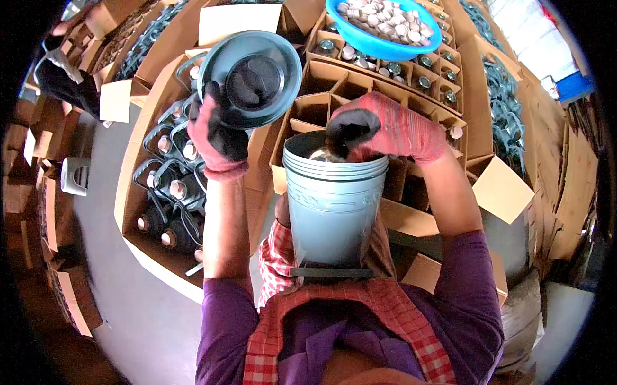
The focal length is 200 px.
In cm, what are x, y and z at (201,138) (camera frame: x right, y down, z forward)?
(-12.0, -6.5, 20.3)

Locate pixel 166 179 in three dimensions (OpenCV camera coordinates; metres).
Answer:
(-0.454, -0.049, 0.535)

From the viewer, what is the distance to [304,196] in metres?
0.217

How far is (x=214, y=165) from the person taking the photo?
22.7 centimetres

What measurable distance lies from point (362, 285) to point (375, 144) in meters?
0.213

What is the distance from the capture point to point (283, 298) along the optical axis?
0.852 feet

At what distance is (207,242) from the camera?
27.2 centimetres

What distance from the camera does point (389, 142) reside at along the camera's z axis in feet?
0.620

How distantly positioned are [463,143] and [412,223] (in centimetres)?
33.7

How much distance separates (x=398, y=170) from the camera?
0.488m

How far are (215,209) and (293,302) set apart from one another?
0.163m

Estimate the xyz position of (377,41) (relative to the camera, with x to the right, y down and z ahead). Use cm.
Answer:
(20.7, -43.7, 41.8)

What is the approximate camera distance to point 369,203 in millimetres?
218

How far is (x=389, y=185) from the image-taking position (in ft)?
1.722

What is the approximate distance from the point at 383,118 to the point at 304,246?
0.196 m

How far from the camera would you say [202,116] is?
0.189m
